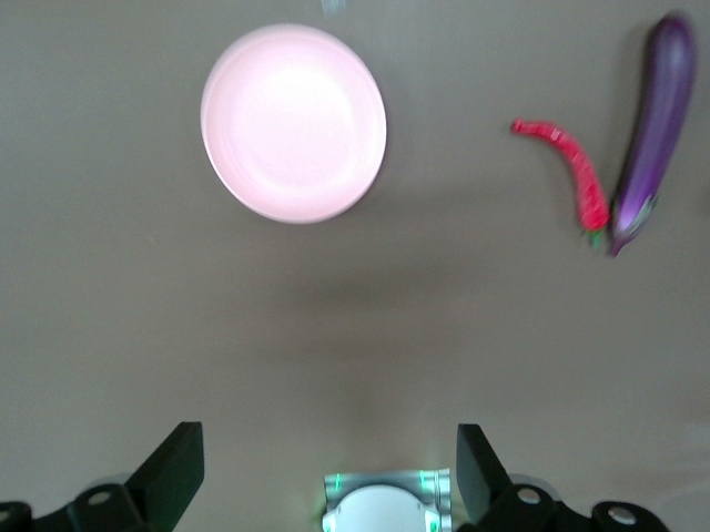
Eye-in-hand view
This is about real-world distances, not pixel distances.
Query: distance from the point at (438,436) to the point at (449,438)?
Result: Close to 0.7 in.
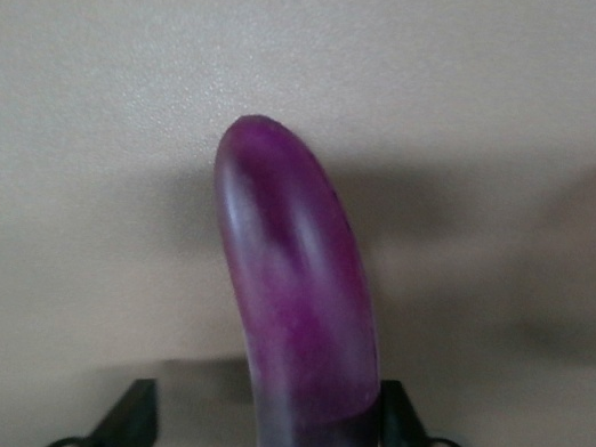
Query: distance from the point at (452,382) to the point at (536,315)?
Result: Close to 1.6 in.
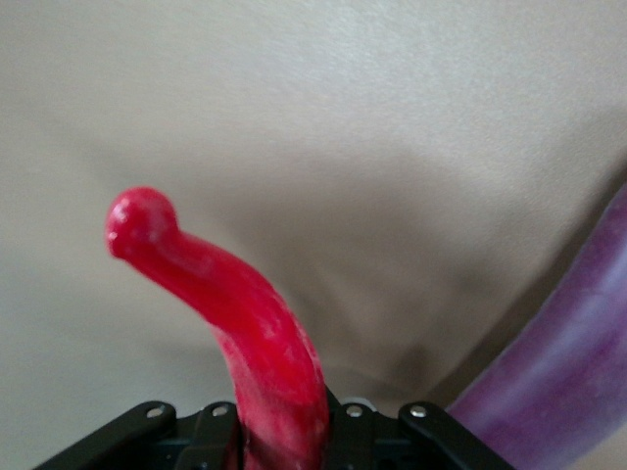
Query: distance from the point at (142,132) to the point at (422,43)?
Result: Close to 4.2 in.
